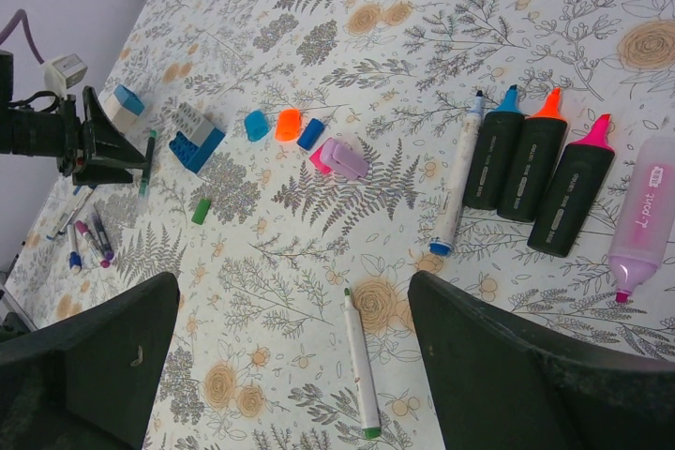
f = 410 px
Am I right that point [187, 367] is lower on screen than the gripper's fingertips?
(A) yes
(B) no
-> (A)
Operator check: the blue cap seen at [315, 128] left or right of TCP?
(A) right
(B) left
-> (A)
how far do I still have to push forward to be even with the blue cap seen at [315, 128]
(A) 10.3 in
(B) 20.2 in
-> (A)
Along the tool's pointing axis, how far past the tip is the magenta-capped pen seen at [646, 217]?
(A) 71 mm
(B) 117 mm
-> (A)
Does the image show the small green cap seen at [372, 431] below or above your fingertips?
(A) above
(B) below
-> (B)
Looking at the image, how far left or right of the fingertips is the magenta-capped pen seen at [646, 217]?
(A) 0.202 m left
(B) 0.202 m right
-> (B)
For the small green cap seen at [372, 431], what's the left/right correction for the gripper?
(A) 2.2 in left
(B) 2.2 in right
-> (B)
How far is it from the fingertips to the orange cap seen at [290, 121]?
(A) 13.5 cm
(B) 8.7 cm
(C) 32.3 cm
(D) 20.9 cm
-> (C)
